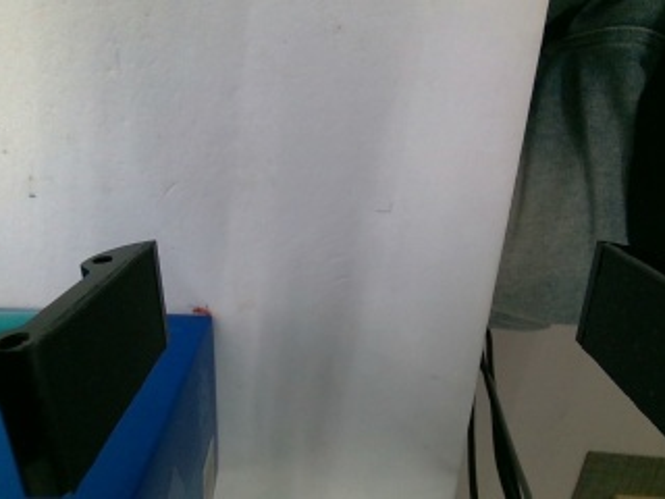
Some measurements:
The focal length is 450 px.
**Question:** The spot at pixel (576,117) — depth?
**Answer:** It's about 338 mm away.

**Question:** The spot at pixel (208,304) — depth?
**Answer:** It's about 226 mm away.

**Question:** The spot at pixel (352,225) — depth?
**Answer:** It's about 217 mm away.

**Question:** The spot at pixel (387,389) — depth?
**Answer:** It's about 248 mm away.

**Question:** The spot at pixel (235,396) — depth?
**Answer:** It's about 243 mm away.

